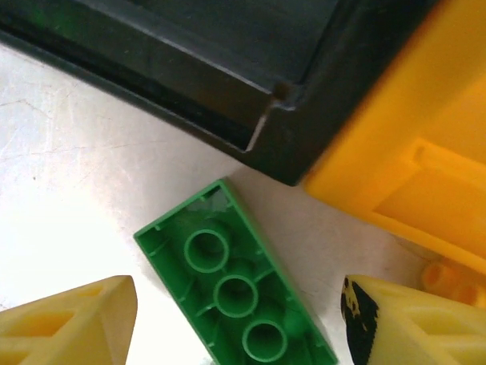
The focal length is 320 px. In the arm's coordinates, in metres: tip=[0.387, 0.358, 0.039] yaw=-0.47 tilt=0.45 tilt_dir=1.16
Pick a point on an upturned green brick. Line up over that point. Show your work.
Upturned green brick: pixel (235, 289)
Where the gripper would land: (238, 292)
Error right in the image ≈ 0.000 m
Error up in the image ≈ -0.001 m
Image right, in the arm's axes = (cos(yaw), sin(yaw)) = (cos(-0.47), sin(-0.47)) = (0.892, -0.453)
Image up, in the arm's axes = (-sin(yaw), cos(yaw)) = (0.453, 0.892)
Move = error right × image right + error up × image up = 0.000 × (0.892, -0.453) + (-0.001) × (0.453, 0.892) = (0.000, -0.001) m
New position = tip + move = (0.387, 0.358) + (0.000, -0.001) = (0.387, 0.357) m
Length of the move = √(0.000² + (-0.001)²) = 0.001 m
Lined up before the move (within 0.02 m)? 0.001 < 0.02, so yes
